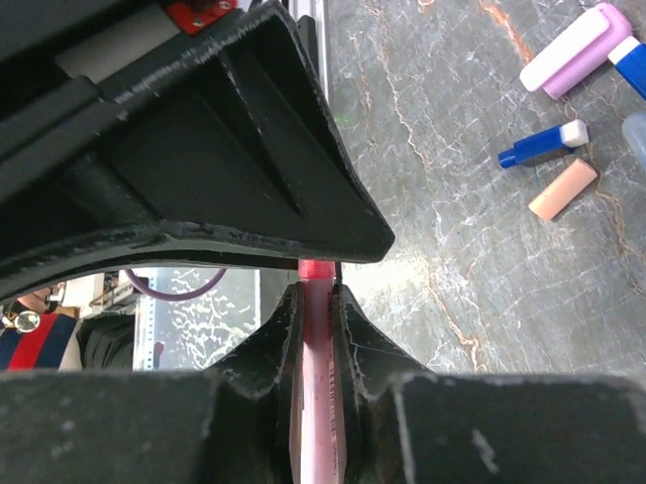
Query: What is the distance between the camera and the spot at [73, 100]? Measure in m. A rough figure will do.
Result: 0.08
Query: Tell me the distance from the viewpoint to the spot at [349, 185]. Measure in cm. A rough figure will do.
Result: 13
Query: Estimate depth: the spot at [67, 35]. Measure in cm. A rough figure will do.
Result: 8
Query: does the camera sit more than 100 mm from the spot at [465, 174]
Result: Yes
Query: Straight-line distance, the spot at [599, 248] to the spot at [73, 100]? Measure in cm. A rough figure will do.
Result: 21
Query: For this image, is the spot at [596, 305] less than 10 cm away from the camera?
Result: No
